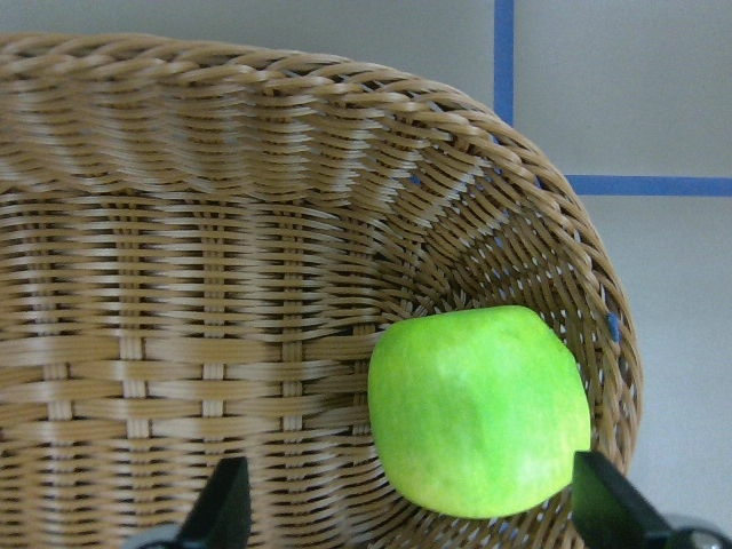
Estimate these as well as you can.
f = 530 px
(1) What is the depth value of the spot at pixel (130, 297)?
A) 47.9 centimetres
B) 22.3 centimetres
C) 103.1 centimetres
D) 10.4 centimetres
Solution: B) 22.3 centimetres
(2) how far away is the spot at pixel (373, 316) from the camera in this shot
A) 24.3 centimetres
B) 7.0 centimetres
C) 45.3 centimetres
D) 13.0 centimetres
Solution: A) 24.3 centimetres
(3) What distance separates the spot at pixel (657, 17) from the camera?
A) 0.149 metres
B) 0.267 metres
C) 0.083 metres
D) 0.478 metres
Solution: B) 0.267 metres
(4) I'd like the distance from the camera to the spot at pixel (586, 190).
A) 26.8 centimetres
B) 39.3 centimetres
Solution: A) 26.8 centimetres
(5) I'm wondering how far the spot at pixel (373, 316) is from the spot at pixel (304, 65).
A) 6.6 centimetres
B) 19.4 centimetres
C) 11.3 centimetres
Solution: C) 11.3 centimetres
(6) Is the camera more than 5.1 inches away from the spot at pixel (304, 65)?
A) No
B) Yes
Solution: B) Yes
